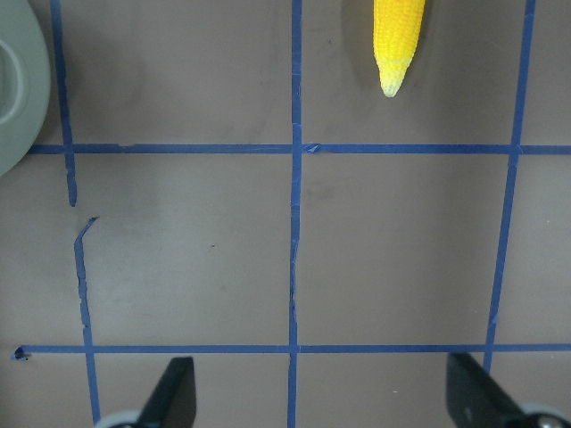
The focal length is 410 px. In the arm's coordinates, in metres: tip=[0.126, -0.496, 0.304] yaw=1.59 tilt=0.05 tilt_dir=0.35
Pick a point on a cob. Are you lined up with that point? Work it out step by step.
Cob: at (397, 22)
Going straight down, the gripper lands at: (295, 225)
Error right in the picture ~ 0.096 m
Error up in the picture ~ 0.194 m
Picture right, in the arm's axes = (cos(yaw), sin(yaw)) = (cos(1.59), sin(1.59)) = (-0.019, 1.000)
Picture up, in the arm's axes = (-sin(yaw), cos(yaw)) = (-1.000, -0.019)
Move = error right * picture right + error up * picture up = 0.096 * (-0.019, 1.000) + 0.194 * (-1.000, -0.019) = (-0.196, 0.092) m
Target = tip + move = (0.126, -0.496) + (-0.196, 0.092) = (-0.070, -0.404) m
Distance to move = sqrt((-0.196)**2 + 0.092**2) = 0.217 m
Lined up (within 0.02 m)? 0.217 >= 0.02, so no
